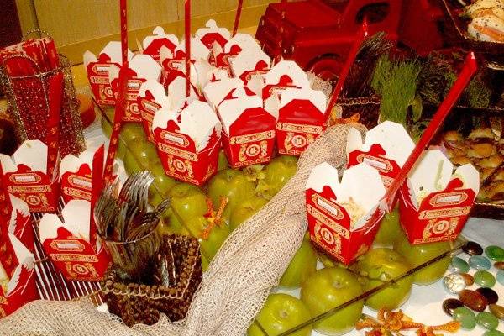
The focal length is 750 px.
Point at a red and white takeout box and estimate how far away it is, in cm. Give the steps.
Pixel: (339, 211)
Endpoints: (343, 263), (347, 169)
Size in the image = sqrt((347 - 343)^2 + (263 - 169)^2) = 94 px
Actual size ≈ 10.1 cm
Distance = focal length * actual size / size in the image = 750 * 10.1 / 94 = 80.6 cm
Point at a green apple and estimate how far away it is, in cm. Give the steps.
Pixel: (383, 273)
Endpoints: (375, 249), (395, 308)
Size in the image = sqrt((395 - 375)^2 + (308 - 249)^2) = 62 px
Actual size ≈ 6.9 cm
Distance = focal length * actual size / size in the image = 750 * 6.9 / 62 = 83.5 cm
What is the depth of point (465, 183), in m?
0.815
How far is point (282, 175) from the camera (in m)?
0.944
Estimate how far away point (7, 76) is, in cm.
97.8
